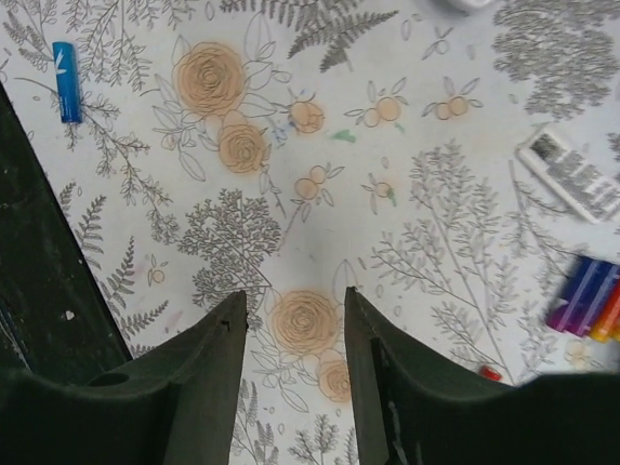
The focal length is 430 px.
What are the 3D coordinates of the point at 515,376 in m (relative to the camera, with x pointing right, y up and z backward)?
(0.118, -0.083, -0.242)

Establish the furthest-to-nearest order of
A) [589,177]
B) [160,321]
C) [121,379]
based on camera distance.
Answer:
[160,321] → [589,177] → [121,379]

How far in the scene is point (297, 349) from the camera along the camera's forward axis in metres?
0.248

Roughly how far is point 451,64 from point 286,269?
14.1 centimetres

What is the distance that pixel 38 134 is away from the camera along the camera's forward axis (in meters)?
0.244

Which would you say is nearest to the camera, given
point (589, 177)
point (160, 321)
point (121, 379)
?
point (121, 379)

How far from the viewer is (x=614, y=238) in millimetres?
230

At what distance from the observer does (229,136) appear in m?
0.237

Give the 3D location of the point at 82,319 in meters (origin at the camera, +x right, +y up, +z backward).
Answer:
(-0.142, -0.054, -0.258)

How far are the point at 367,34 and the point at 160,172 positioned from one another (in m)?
0.136

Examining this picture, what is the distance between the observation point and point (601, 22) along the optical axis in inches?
8.65

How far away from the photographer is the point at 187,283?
24.8 cm

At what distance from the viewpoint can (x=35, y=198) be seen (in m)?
0.251

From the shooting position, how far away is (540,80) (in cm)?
22.4

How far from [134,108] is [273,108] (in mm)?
79

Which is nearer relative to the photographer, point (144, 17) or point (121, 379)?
point (121, 379)

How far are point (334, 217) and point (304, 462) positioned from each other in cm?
15.2

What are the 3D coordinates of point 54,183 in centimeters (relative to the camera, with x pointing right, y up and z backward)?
(-15.1, 2.9, -24.6)

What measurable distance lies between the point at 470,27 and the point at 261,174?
0.437 feet

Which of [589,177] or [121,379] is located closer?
[121,379]

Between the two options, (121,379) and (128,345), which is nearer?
(121,379)

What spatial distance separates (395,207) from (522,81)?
0.091 meters

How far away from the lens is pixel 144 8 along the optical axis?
0.762 ft
